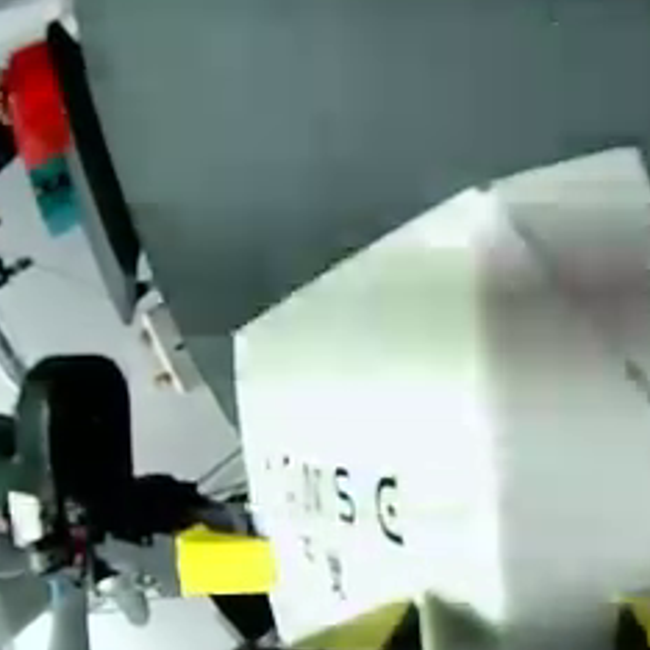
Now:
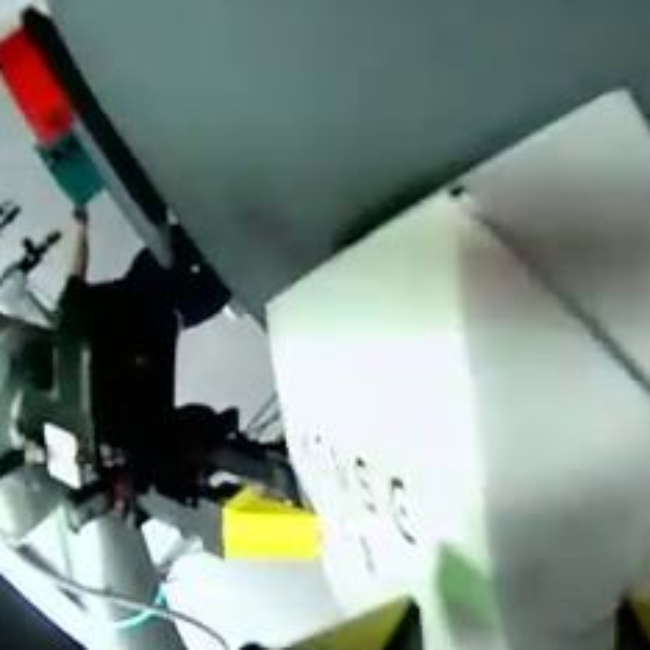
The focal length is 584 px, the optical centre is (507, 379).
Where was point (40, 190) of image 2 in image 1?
[22, 213]
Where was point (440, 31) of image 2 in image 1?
[465, 71]
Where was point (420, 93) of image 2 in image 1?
[432, 132]
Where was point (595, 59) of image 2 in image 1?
[608, 102]
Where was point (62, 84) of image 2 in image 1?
[69, 111]
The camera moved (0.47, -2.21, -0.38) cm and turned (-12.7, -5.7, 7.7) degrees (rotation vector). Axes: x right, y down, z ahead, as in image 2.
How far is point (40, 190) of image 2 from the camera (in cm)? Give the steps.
Same point in image 1: (22, 213)
Lens distortion: too large to triangulate
Depth by eye ≈ 211.9 cm
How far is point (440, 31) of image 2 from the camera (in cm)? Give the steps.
Same point in image 1: (465, 71)
Lens distortion: too large to triangulate
Depth by eye ≈ 11.2 cm
